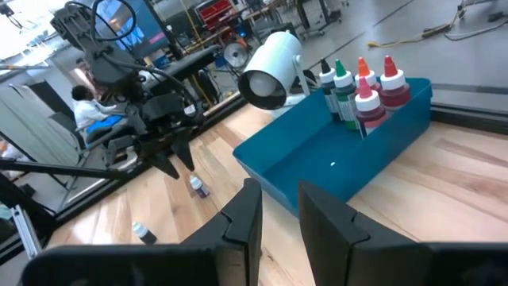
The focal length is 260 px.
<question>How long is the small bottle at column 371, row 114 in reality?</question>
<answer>about 6.5 centimeters</answer>
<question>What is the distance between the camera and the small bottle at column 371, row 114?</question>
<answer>about 31.4 centimeters</answer>
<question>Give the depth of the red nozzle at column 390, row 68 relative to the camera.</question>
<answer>about 32.2 centimeters</answer>
